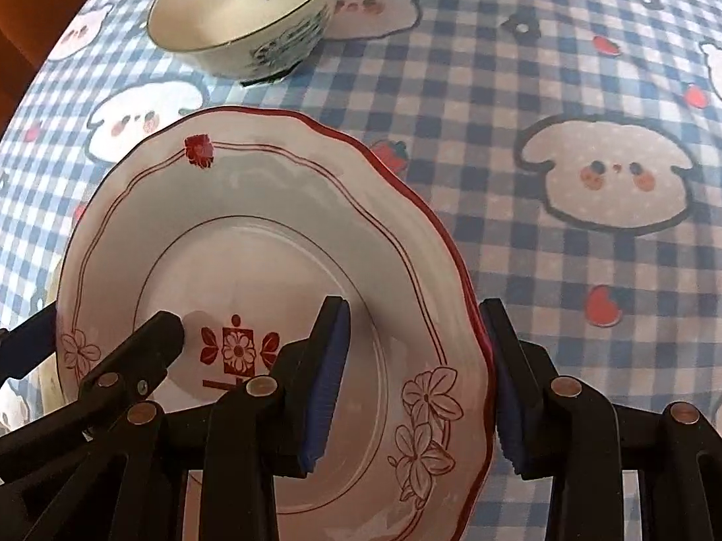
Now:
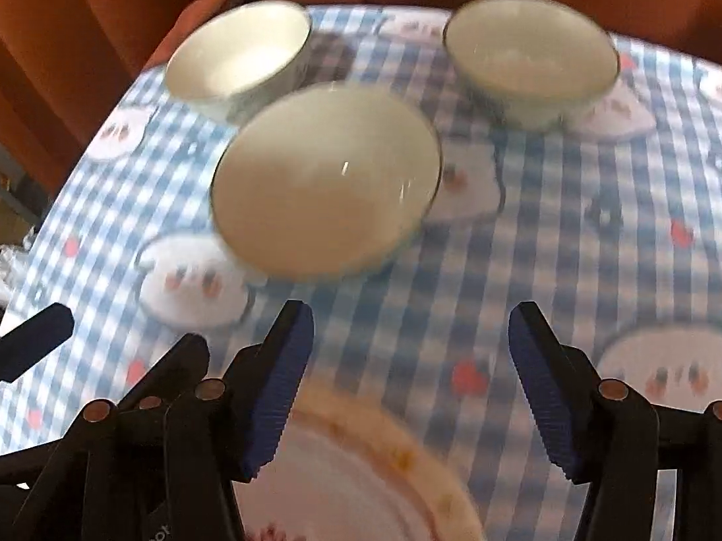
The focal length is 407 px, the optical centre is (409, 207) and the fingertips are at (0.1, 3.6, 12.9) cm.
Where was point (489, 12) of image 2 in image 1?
out of view
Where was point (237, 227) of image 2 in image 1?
[170, 32]
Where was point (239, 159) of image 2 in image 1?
out of view
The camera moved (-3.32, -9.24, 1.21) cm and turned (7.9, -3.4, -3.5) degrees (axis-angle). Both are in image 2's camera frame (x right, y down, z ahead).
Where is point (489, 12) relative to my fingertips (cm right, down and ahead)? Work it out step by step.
Same point in image 1: out of view, so can't triangulate
Estimated depth ≈ 28.6 cm
Right of the camera ≈ 6.2 cm
Down from the camera ≈ -15.2 cm
From the fingertips = (right, down, depth) - fingertips = (6.2, -15.2, 28.6) - (0.1, 3.6, 12.9) = (6.1, -18.8, 15.7) cm
Would the fingertips close on that exact spot? no
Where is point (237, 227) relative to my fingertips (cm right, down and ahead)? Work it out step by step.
Same point in image 1: (170, 32)
Lens distortion: too large to triangulate
Estimated depth ≈ 20.7 cm
Right of the camera ≈ -9.3 cm
Down from the camera ≈ 1.0 cm
From the fingertips = (right, down, depth) - fingertips = (-9.3, 1.0, 20.7) - (0.1, 3.6, 12.9) = (-9.4, -2.6, 7.8) cm
Would the fingertips close on that exact spot? no
